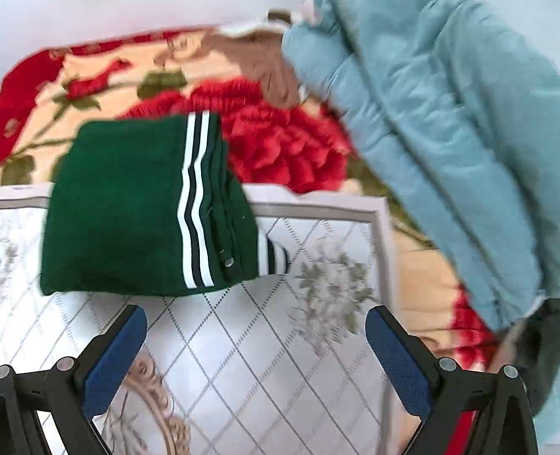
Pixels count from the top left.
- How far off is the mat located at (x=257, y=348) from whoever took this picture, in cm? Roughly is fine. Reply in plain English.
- Measured from the camera, the mat located at (x=257, y=348) is 30 cm away.
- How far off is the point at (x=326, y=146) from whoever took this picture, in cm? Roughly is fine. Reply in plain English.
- Measured from the camera, the point at (x=326, y=146) is 45 cm away.
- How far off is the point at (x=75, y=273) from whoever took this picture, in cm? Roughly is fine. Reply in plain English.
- Measured from the camera, the point at (x=75, y=273) is 24 cm away.
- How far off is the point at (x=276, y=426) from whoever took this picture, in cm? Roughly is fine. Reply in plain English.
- Measured from the camera, the point at (x=276, y=426) is 26 cm away.
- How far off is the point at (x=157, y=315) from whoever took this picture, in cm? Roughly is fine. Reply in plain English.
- Measured from the camera, the point at (x=157, y=315) is 29 cm away.
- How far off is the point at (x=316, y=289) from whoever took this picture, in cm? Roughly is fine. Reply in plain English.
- Measured from the camera, the point at (x=316, y=289) is 34 cm away.
